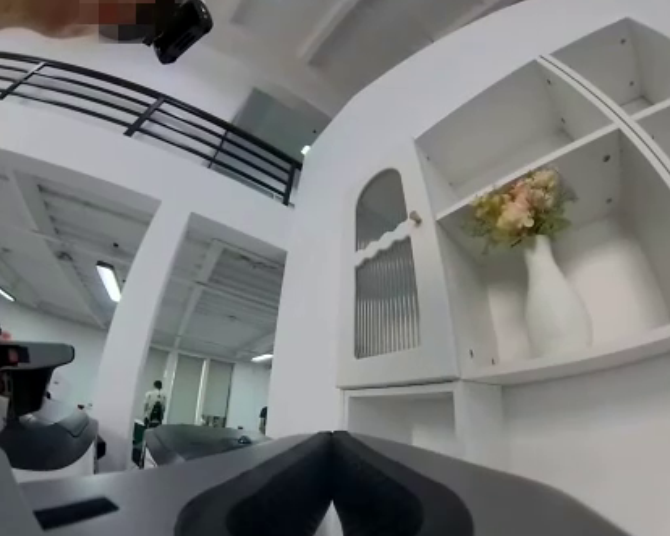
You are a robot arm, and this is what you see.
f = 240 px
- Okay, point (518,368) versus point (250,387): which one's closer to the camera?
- Point (518,368)
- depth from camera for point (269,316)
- 3.58 m
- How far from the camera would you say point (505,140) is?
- 0.60 m
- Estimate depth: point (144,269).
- 1.22 m
